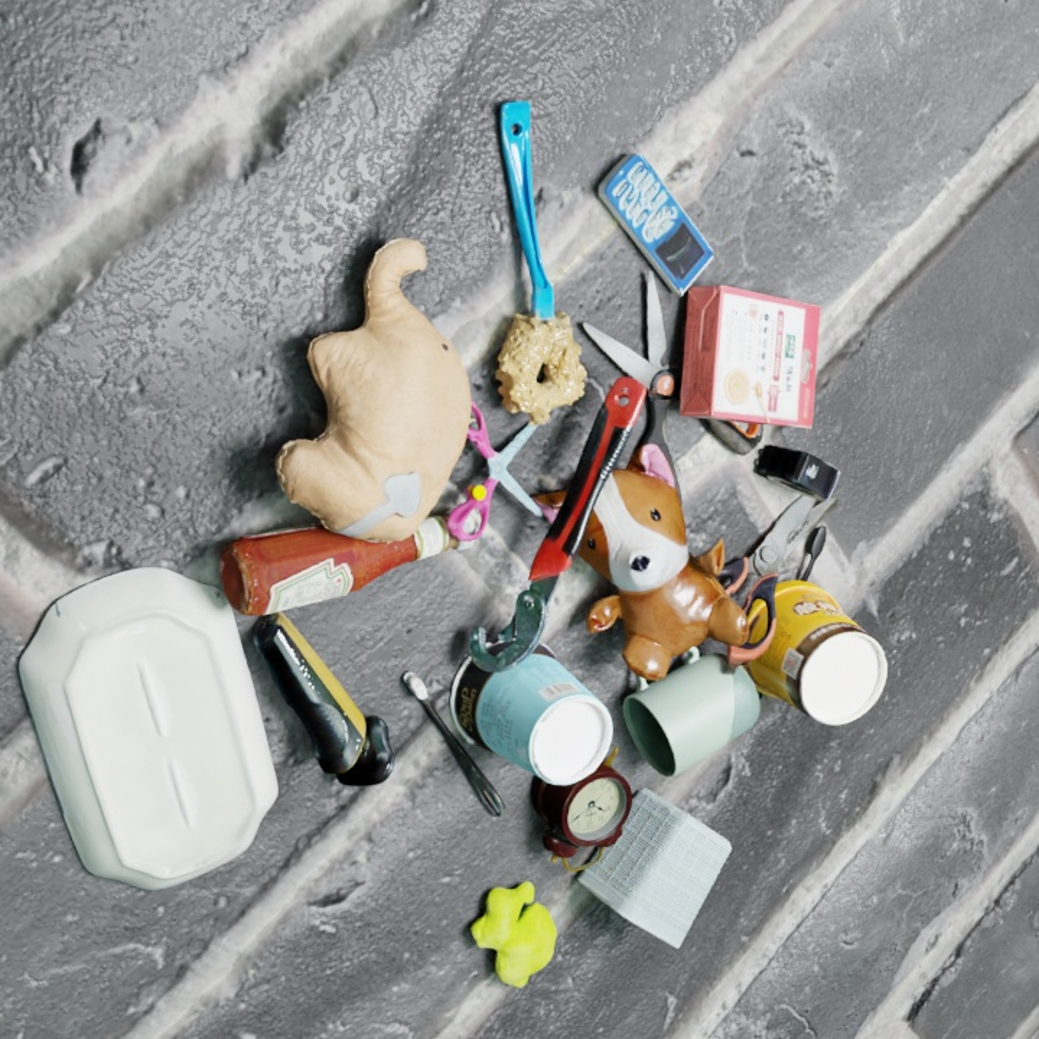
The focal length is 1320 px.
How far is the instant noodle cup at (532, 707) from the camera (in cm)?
112.3
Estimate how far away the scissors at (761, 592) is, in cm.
125.3
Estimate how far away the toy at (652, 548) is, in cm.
114.4
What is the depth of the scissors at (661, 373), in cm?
117.4
